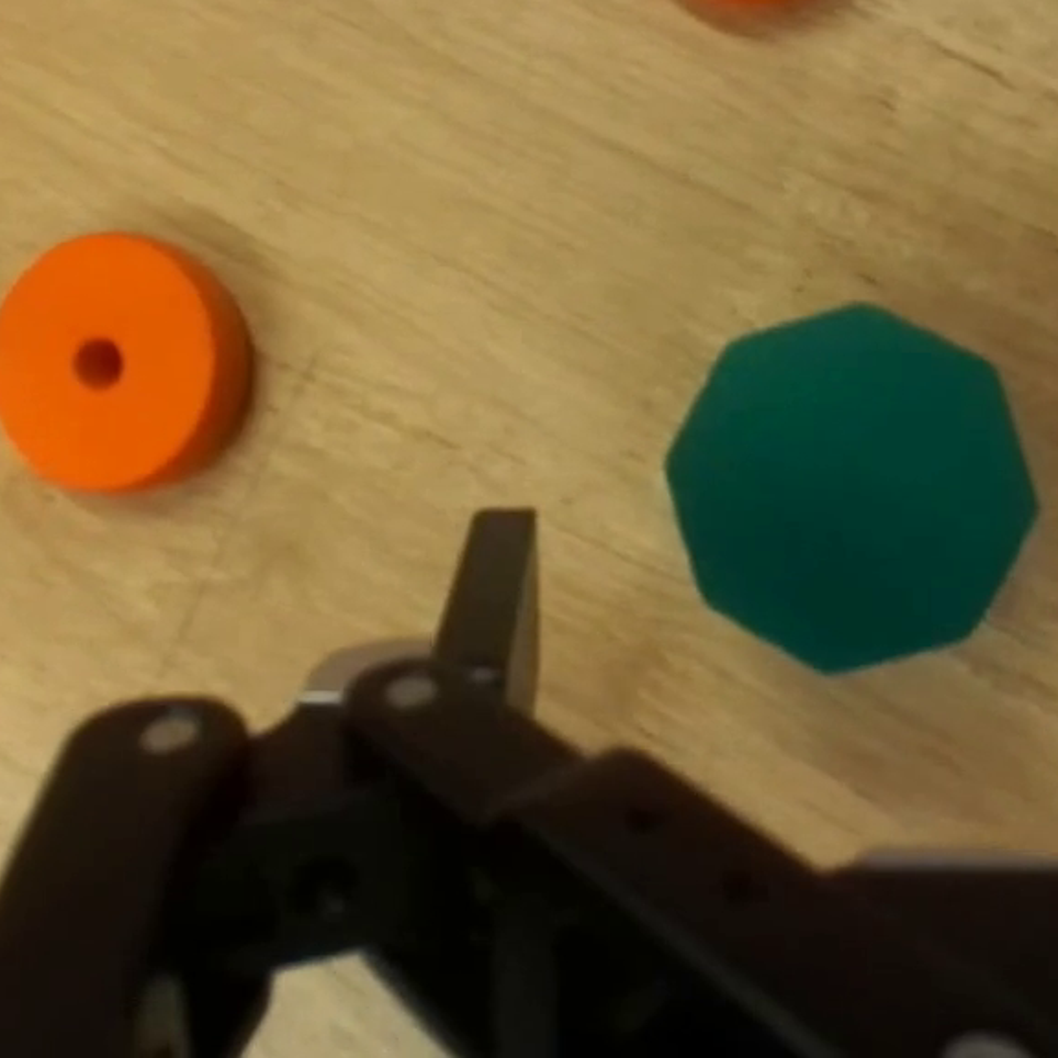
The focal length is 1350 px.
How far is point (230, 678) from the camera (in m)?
0.192
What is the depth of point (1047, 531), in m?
0.174
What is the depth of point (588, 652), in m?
0.183
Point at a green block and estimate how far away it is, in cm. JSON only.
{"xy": [853, 487], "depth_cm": 13.9}
